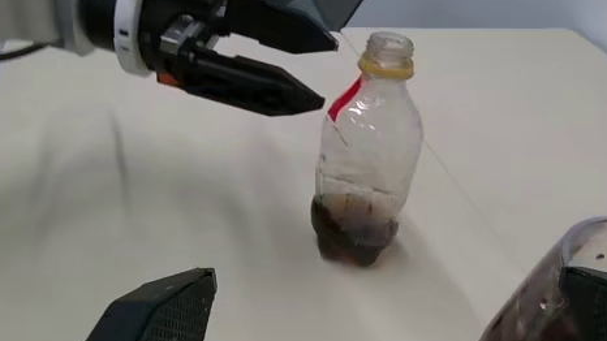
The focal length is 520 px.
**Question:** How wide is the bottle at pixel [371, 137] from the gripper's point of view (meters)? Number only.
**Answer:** 0.06

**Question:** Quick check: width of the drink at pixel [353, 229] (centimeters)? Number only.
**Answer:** 6

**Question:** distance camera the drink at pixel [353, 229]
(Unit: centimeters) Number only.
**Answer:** 34

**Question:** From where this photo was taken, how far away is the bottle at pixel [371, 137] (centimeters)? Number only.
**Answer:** 30

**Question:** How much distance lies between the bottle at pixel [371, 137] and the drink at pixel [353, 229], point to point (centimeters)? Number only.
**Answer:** 7

